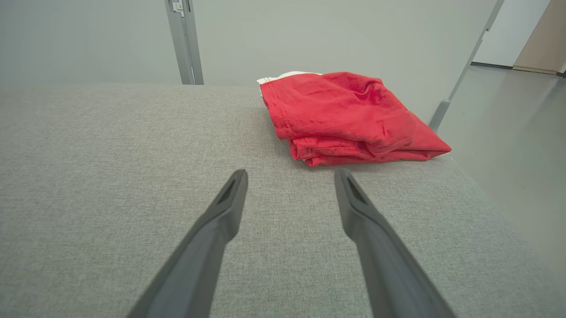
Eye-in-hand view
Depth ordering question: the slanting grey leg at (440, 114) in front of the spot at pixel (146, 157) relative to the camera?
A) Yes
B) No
B) No
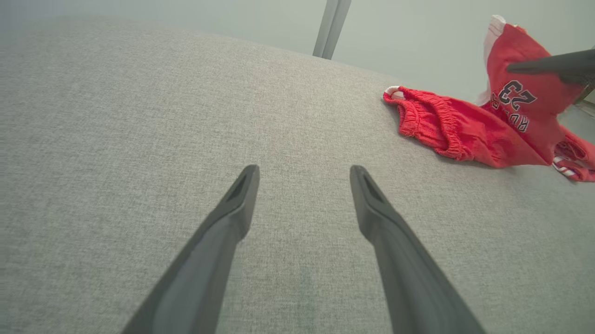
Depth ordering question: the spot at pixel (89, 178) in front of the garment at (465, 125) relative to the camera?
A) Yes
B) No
A) Yes
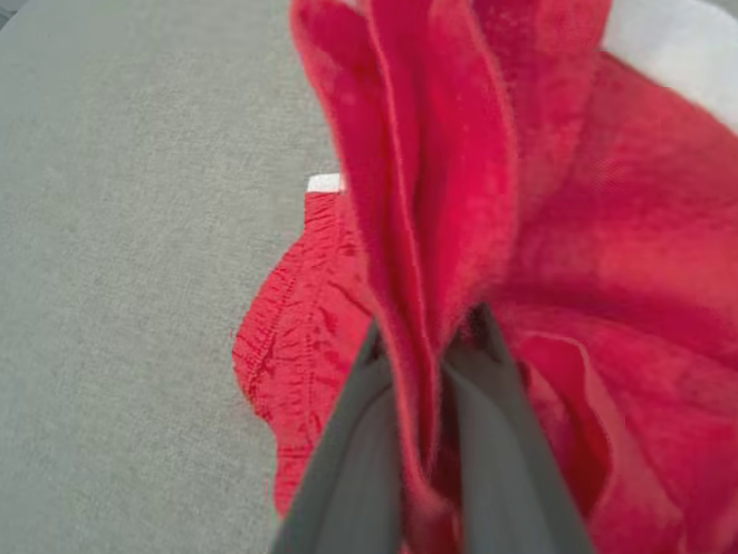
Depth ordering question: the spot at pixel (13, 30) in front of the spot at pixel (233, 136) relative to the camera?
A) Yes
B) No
B) No
